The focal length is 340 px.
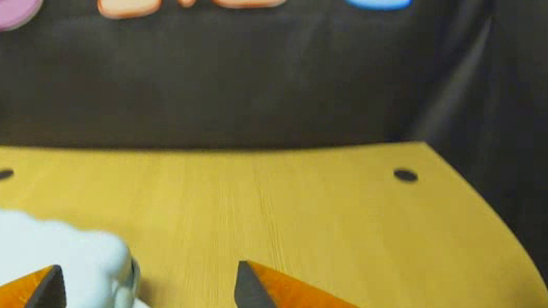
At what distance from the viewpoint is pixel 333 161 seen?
687mm

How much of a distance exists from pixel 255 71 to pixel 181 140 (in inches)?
8.93

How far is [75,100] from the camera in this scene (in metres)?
0.579

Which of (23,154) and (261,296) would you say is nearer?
(261,296)

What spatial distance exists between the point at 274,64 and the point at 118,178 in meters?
0.382

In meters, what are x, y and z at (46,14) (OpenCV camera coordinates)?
(-0.406, -0.306, 0.462)

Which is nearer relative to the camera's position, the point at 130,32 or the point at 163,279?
the point at 163,279

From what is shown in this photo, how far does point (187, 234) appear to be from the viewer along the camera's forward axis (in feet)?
1.508

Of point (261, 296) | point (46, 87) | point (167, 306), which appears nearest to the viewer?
point (261, 296)

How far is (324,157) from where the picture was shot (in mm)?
701

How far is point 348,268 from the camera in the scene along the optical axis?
429mm

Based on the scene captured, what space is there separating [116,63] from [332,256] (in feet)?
1.742

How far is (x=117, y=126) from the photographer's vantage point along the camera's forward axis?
631mm

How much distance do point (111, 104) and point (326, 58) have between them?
443mm

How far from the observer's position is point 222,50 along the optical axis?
0.577 metres

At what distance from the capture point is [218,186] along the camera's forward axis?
0.579 meters

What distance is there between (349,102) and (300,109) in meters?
0.109

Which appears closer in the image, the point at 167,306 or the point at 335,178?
the point at 167,306

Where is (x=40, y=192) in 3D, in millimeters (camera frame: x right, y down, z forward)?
(-410, 89, 487)

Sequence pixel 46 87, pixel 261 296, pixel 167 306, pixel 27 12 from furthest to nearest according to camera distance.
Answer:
pixel 46 87
pixel 27 12
pixel 167 306
pixel 261 296

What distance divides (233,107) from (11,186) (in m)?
0.476

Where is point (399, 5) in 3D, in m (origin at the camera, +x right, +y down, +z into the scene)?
(0.285, -0.321, 0.591)

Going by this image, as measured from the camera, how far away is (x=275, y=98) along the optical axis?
65.2cm
